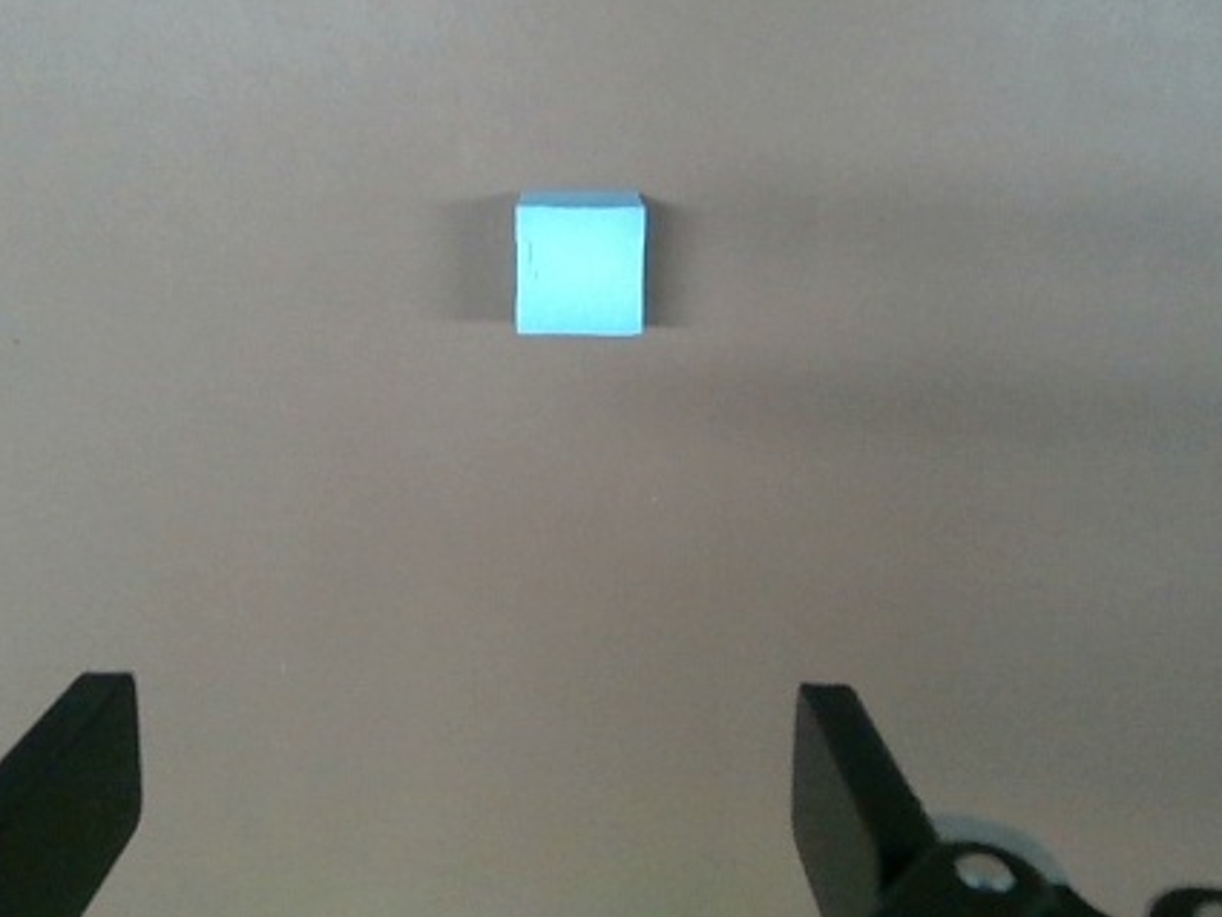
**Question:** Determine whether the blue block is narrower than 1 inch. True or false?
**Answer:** false

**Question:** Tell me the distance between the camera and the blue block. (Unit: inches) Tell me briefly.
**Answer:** 20.5 inches or so.

